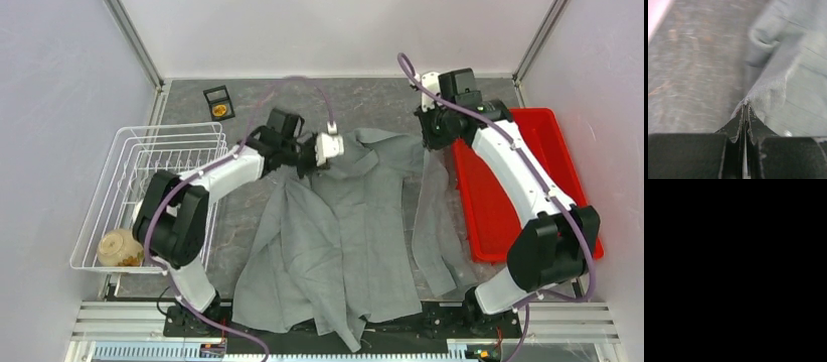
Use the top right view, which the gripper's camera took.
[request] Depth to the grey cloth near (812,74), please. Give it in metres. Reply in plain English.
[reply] About 0.280 m from the camera.
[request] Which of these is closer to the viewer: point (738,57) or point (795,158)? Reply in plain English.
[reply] Point (795,158) sits closer.
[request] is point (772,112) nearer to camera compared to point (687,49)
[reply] Yes
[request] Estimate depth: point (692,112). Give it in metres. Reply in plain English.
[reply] Looks like 0.309 m.
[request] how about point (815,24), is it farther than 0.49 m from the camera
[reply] No
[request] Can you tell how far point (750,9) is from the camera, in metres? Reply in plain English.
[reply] Estimated at 0.338 m.
